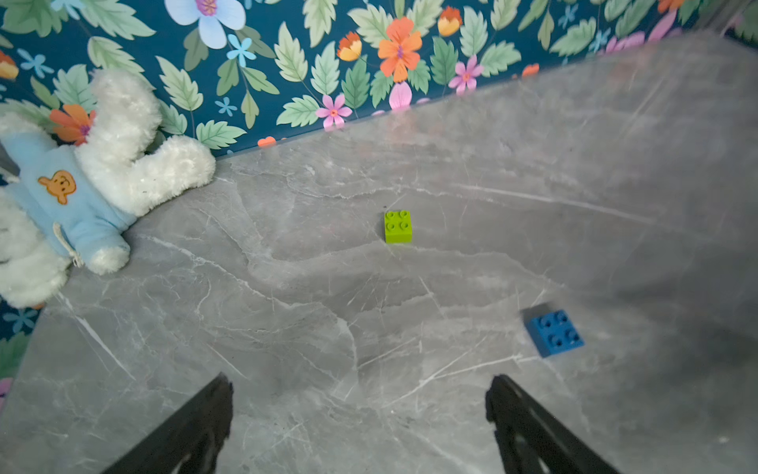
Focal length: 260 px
axial distance tip to the dark blue brick at pixel (556,338)	111 mm
lateral correction for the dark blue brick at pixel (556,338)	right
